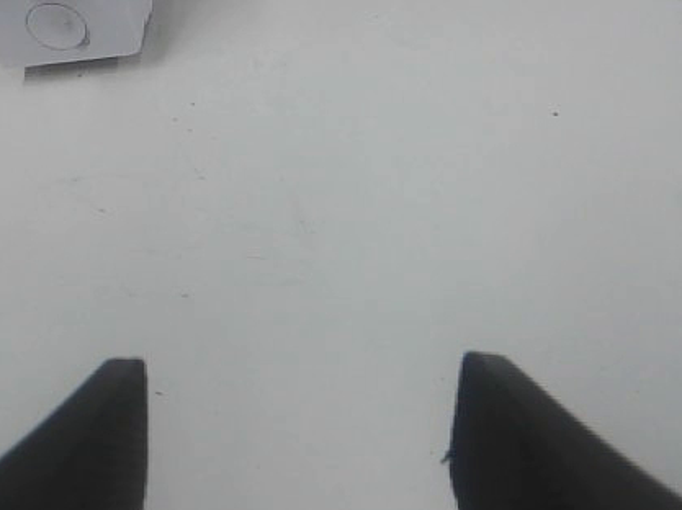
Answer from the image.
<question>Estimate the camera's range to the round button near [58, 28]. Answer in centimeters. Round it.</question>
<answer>The depth is 51 centimetres.</answer>
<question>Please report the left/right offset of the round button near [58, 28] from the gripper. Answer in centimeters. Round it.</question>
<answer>Should be 14 centimetres to the left.</answer>
